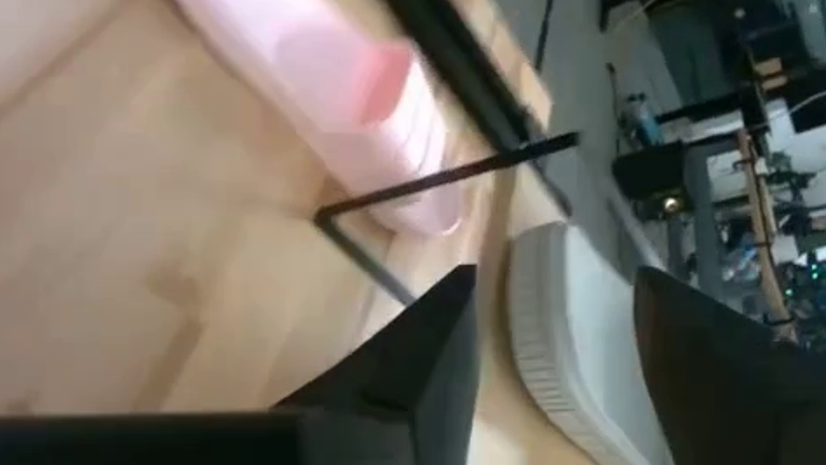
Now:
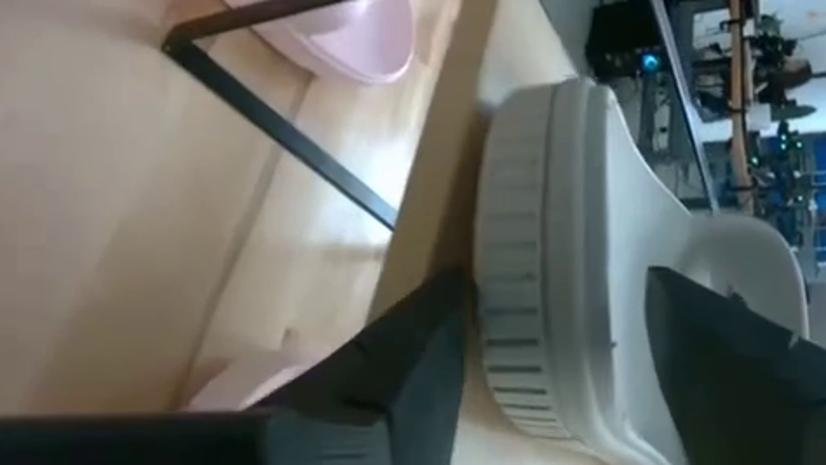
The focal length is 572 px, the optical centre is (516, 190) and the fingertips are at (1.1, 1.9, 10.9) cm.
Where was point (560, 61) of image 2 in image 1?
[552, 213]
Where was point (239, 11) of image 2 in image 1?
[357, 199]
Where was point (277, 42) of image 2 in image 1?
[376, 214]
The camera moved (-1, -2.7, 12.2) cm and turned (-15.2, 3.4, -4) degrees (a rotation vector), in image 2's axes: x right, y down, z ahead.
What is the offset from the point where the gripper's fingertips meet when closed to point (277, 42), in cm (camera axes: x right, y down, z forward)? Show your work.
In image 1: (376, 214)
Lens distortion: small
Corrected for the turn = (376, 214) rotated by (15.2, -3.4, 4) degrees = (339, 48)
Disparity in x = 339 - 277 = 62 px
Pixels from centre = 339 - 516 = -177 px
Depth = (focal length * move right - pixels from centre * move ahead) / disparity = (572 * (-1) - (-177) * 12.2) / 62 = (-572 - (-2159.4)) / 62 = 1587.4 / 62 = 25.6 cm
Right of the camera = (x - centre x) * depth / focal length = (277 - 516) * 25.6 / 572 = -10.7 cm
Down from the camera = (y - centre y) * depth / focal length = (42 - 190) * 25.6 / 572 = -6.6 cm
From the fingertips = (right, down, depth) - fingertips = (-10.7, -6.6, 25.6) - (1.1, 1.9, 10.9) = (-11.8, -8.5, 14.7) cm
Between the fingers? no
